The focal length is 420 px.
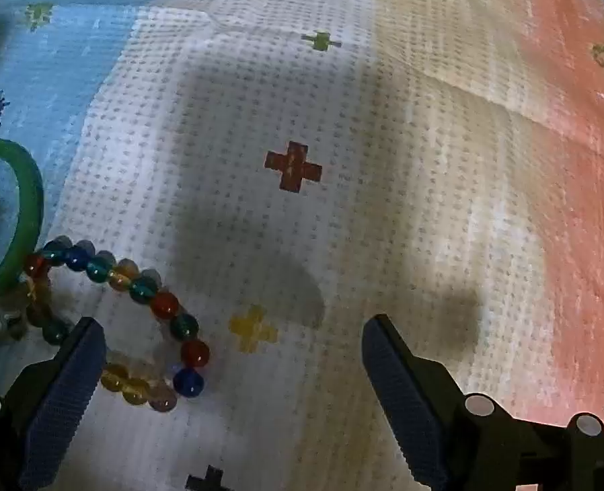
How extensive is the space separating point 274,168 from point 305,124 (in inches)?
0.86

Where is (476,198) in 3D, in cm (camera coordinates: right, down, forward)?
(6.9, -1.7, 15.2)

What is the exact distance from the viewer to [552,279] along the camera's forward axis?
0.492 feet

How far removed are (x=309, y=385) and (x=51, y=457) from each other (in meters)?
0.082

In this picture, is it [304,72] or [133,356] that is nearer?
[133,356]

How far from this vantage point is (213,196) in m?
0.141

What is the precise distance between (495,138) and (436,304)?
77mm

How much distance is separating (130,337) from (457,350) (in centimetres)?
11.3

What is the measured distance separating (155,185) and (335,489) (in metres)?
0.123

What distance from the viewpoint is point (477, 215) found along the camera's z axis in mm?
151

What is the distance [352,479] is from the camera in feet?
0.404

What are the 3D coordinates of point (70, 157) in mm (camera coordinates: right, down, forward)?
(-89, -34, 140)

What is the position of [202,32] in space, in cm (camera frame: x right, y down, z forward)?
(-4.1, -9.2, 15.9)

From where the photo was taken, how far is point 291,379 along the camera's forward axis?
130mm

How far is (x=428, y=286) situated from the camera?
142 millimetres

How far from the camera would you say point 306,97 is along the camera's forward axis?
15.4cm

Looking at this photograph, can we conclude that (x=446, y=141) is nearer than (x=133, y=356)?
No

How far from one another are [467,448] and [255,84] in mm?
142

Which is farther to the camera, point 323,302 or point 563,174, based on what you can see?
point 563,174

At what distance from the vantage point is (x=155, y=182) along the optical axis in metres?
0.140

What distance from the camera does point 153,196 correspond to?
0.139m
